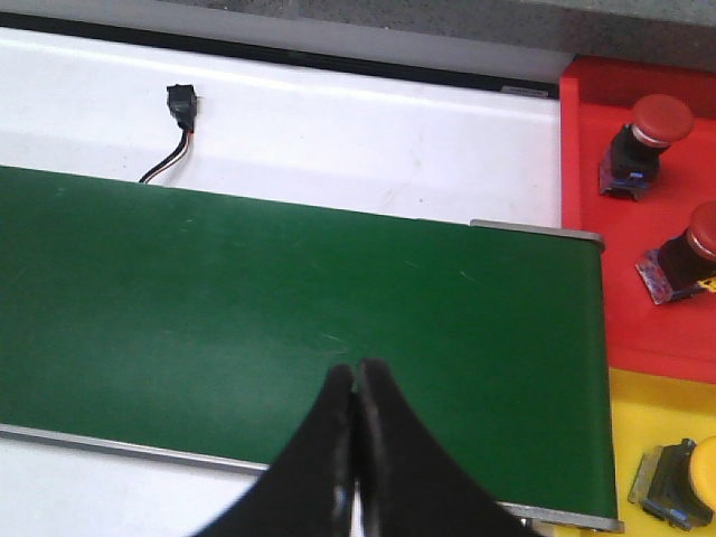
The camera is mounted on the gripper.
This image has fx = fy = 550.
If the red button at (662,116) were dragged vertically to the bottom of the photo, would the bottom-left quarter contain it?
no
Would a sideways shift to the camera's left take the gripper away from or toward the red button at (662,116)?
away from
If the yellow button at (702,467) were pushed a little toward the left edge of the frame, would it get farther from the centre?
no
